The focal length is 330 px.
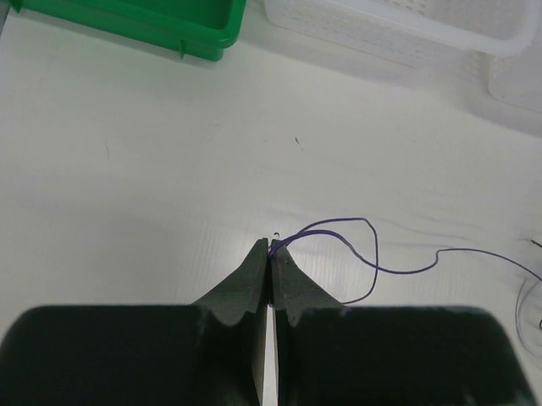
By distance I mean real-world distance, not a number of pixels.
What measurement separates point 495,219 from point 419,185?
104 mm

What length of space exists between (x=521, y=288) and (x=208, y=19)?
45.5 cm

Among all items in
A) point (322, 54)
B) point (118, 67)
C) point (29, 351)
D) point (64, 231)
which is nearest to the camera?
point (29, 351)

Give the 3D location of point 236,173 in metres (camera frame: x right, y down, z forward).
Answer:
(-0.024, -0.039, 0.330)

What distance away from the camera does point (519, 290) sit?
1.200 feet

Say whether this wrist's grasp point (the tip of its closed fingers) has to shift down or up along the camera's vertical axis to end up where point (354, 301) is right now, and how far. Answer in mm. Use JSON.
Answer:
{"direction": "down", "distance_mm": 73}

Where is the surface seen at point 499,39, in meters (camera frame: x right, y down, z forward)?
(0.213, -0.154, 0.282)

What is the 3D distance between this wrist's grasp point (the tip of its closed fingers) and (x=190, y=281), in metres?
0.183

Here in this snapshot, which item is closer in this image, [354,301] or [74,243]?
[74,243]

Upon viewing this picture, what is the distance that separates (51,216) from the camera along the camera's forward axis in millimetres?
302

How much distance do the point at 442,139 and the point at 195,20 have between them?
299 millimetres

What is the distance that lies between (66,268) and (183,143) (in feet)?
0.509

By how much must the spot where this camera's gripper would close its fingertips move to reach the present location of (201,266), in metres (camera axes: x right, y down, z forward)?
(-0.054, 0.033, 0.167)

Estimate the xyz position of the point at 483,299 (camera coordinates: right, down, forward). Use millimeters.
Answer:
(249, 95, 358)

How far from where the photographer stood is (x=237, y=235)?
324 millimetres

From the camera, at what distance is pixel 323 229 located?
33.7 cm

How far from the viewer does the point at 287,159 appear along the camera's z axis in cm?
34.0

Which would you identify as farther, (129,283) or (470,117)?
(470,117)

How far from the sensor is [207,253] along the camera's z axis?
31.9 centimetres

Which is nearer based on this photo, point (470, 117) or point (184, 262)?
point (184, 262)

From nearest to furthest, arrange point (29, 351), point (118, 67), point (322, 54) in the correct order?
point (29, 351) < point (118, 67) < point (322, 54)

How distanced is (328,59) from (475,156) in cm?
20.4

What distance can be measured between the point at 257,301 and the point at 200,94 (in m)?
0.296

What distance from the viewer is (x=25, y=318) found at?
0.110 ft

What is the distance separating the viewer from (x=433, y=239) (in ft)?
1.166

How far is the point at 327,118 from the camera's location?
13.80 inches

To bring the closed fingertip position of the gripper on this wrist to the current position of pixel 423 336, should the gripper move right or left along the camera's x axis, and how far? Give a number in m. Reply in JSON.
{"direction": "right", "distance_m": 0.017}
